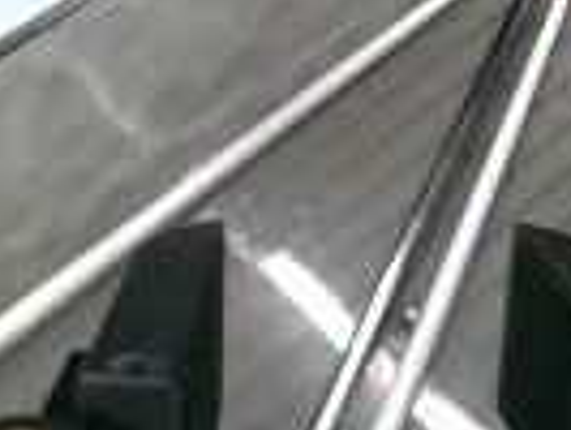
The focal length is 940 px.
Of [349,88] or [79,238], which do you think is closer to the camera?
[79,238]

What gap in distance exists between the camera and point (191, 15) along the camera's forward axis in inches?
8.63

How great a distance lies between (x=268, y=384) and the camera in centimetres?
22.2

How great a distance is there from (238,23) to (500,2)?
0.09m

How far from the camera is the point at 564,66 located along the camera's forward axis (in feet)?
0.87

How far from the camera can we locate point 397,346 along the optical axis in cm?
22.3

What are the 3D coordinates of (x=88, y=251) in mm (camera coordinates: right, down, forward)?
(-51, 9, 238)

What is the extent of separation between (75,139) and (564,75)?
0.14 meters

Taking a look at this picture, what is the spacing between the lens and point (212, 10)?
22.3 cm

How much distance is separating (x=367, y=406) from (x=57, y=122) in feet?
0.32

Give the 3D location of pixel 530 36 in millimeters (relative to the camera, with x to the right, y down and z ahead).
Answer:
(70, -51, 270)

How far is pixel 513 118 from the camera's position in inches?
9.94

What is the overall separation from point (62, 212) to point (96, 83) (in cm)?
3.7

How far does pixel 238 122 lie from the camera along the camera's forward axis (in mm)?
254

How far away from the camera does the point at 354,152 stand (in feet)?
0.83

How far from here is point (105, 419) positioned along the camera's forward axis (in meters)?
0.07

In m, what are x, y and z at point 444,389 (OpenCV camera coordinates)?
(0.037, 0.041, 0.217)

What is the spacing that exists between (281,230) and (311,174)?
0.061 feet

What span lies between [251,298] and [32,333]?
2.19 inches
